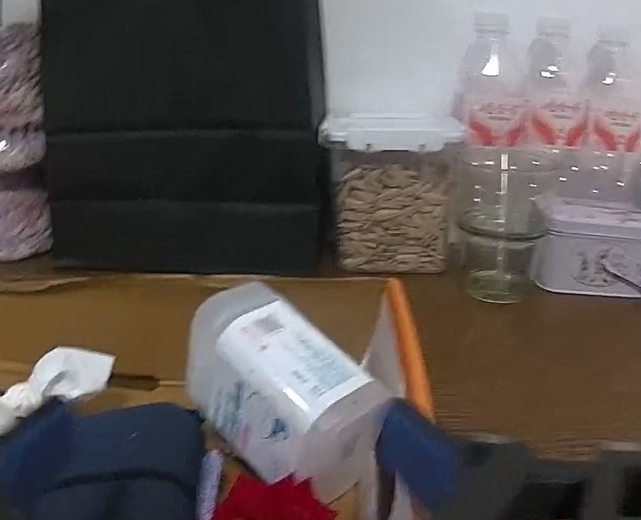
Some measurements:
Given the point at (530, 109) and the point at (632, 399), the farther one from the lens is the point at (530, 109).
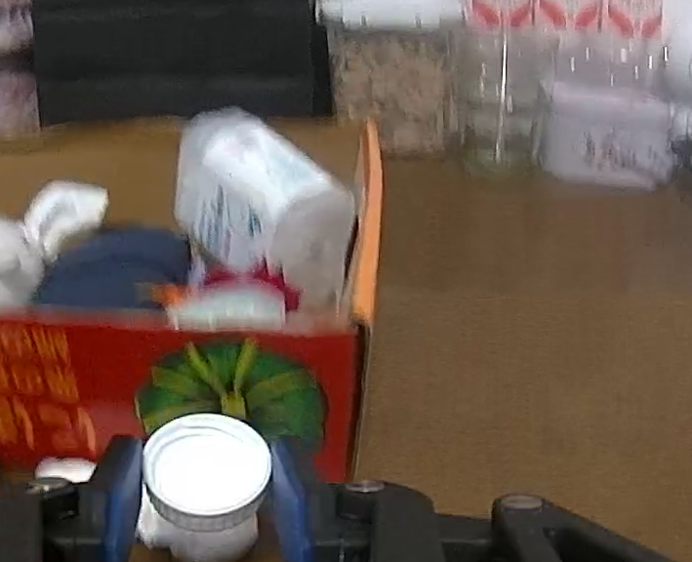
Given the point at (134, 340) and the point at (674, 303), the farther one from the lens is the point at (674, 303).
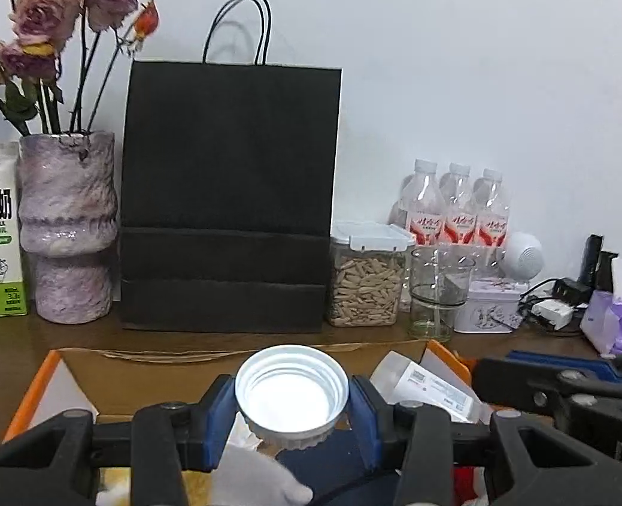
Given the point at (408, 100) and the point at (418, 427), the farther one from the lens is the point at (408, 100).
